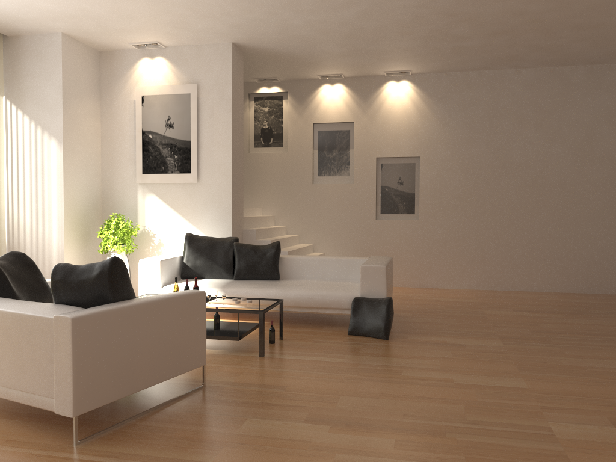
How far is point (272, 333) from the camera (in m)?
5.397
